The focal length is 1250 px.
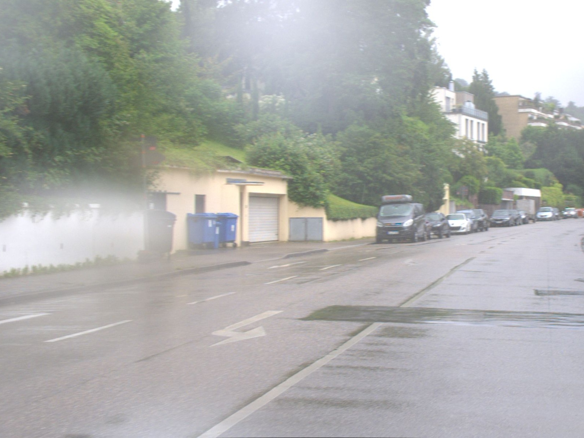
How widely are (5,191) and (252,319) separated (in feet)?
40.1

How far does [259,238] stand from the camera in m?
54.0

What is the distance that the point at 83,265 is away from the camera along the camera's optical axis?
100ft

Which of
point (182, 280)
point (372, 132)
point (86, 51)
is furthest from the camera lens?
point (372, 132)

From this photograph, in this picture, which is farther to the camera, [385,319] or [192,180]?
[192,180]

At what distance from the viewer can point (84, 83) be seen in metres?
30.9

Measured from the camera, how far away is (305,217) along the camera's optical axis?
59036 millimetres

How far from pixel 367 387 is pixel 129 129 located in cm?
2376

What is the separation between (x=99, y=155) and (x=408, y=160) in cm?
4306

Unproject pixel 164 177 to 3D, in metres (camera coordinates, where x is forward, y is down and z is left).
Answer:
(35.99, -1.19, 3.68)

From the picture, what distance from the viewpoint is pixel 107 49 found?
3681cm

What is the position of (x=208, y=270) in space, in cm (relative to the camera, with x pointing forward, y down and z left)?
(3334, 137, 222)

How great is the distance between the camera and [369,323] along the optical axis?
16.3m

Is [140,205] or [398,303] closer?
[398,303]

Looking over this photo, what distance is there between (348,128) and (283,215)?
70.9 feet

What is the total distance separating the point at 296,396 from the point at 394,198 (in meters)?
52.2

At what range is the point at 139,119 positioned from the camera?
33497mm

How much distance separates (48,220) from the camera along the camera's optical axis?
28.7 metres

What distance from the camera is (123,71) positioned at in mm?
33943

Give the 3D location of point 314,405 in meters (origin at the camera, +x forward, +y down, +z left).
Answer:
(9.43, 1.39, -0.17)

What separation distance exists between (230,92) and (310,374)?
65.2 meters

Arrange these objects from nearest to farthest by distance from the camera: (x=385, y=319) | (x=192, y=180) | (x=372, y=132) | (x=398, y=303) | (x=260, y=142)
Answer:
1. (x=385, y=319)
2. (x=398, y=303)
3. (x=192, y=180)
4. (x=260, y=142)
5. (x=372, y=132)
